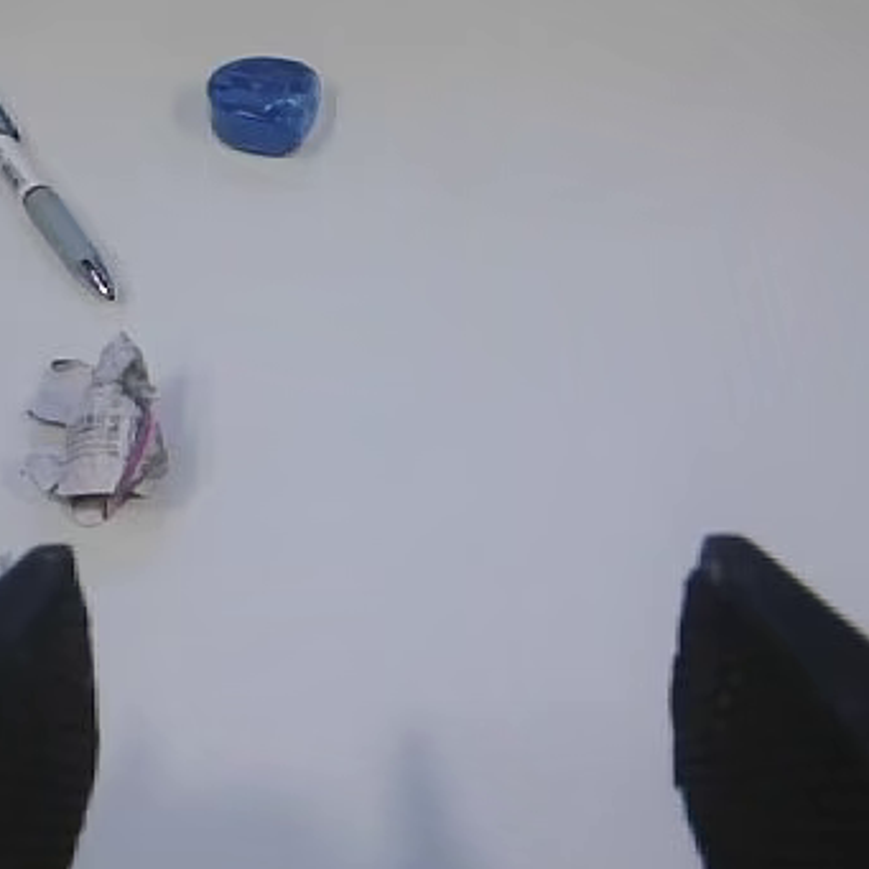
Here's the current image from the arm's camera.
Question: Can you tell whether the blue pencil sharpener seen at (x=263, y=95) is broader than 20mm? Answer yes or no.
Answer: yes

Question: From where this photo was taken, how far away is the blue pencil sharpener seen at (x=263, y=95) (millimeters)?
Answer: 464mm

